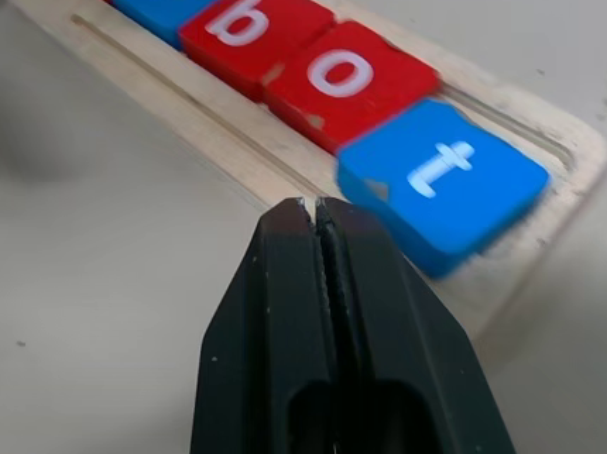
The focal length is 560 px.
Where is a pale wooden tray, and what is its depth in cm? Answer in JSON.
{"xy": [229, 130], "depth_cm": 13.8}
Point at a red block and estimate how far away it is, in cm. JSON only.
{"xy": [349, 82], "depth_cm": 13.2}
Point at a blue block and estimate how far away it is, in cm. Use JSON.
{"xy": [446, 183], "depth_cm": 11.2}
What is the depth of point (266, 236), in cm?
8.0
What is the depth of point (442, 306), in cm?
7.4
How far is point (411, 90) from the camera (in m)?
0.13
